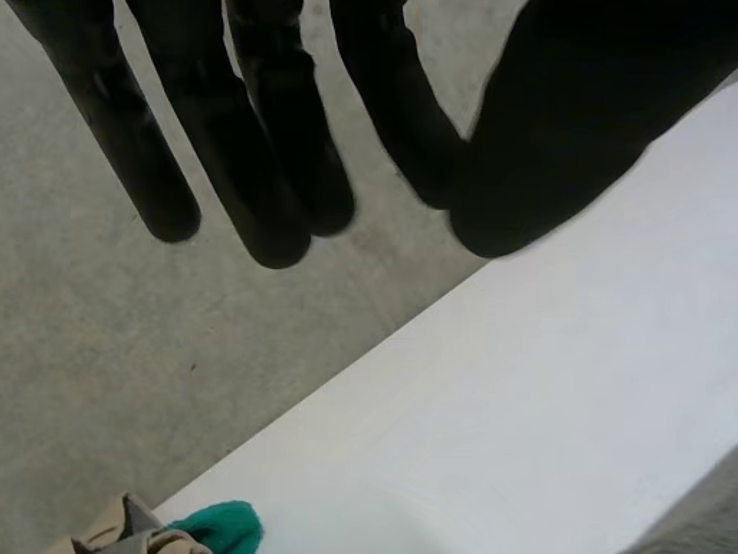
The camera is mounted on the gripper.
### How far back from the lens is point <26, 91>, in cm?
Its depth is about 51.0 centimetres.

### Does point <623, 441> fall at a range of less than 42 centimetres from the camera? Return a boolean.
true

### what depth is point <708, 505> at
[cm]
Looks like 26.1 centimetres.

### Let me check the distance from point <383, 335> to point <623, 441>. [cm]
36.4 centimetres

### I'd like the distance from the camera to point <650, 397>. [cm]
Maybe 34.1 centimetres.

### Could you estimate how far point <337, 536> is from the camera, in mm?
Point <337, 536> sits about 377 millimetres away.

